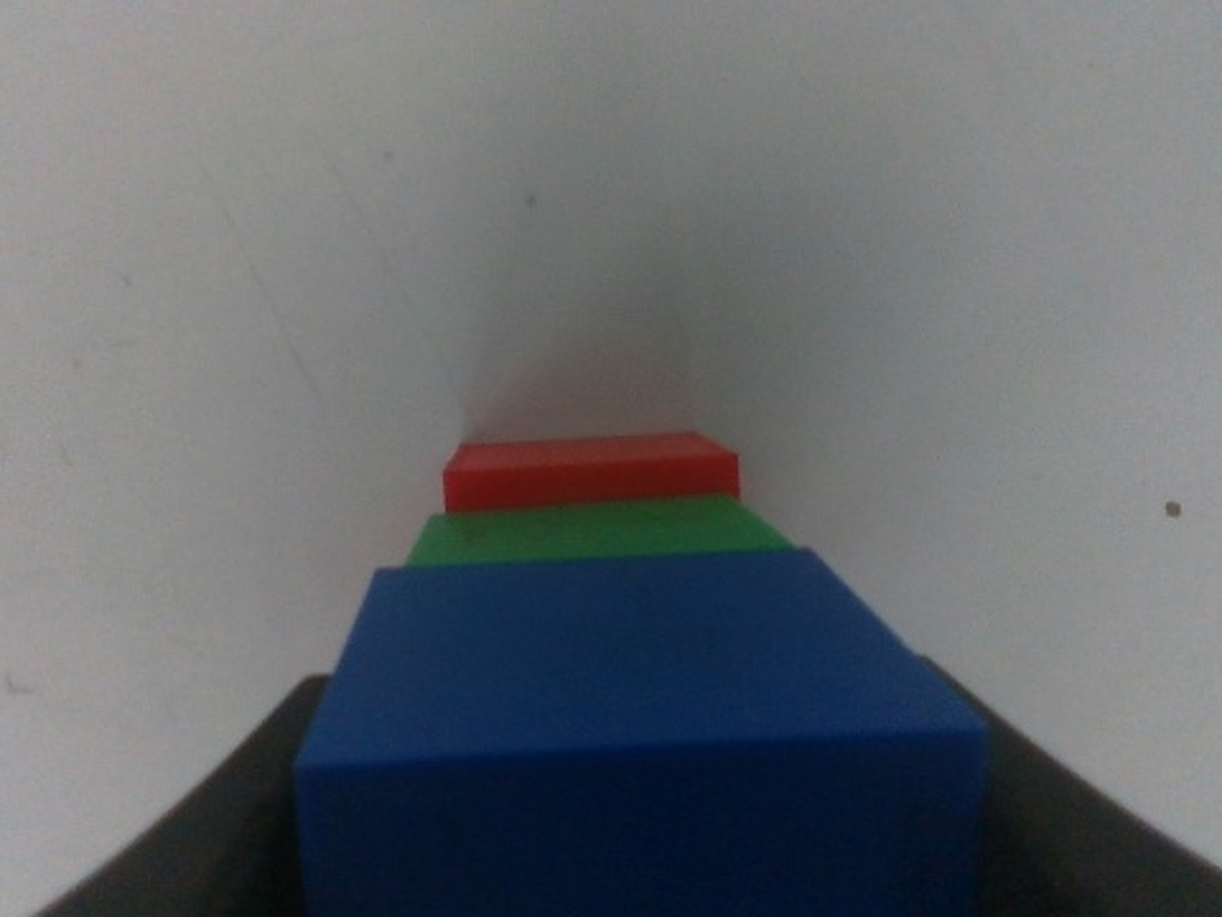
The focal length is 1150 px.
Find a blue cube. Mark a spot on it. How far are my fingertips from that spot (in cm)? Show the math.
Where the fingertips would meet: pixel (631, 741), depth ≈ 11.9 cm
Blue cube: pixel (637, 734), depth ≈ 9.7 cm
Forward = object depth - fingertip depth = 9.7 - 11.9 = -2.2 cm
Right of the fingertips ≈ 0.0 cm
Down from the fingertips ≈ -0.6 cm
Straight-line distance = √(forward² + right² + down²) = √((-2.2)² + 0.0² + (-0.6)²) = 2.3 cm
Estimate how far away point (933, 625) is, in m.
0.247
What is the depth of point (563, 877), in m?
0.096
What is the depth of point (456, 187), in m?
0.234
